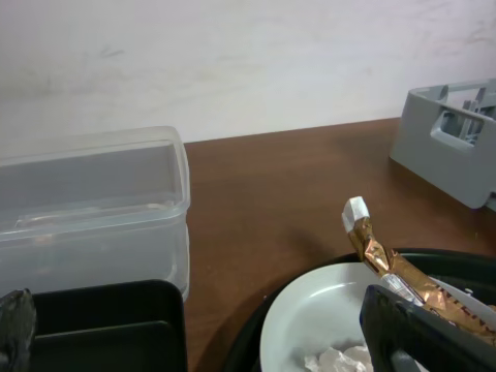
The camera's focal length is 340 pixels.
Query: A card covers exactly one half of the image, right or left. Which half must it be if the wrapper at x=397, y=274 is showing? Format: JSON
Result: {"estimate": "left"}
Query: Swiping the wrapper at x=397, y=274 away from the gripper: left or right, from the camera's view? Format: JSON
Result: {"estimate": "right"}
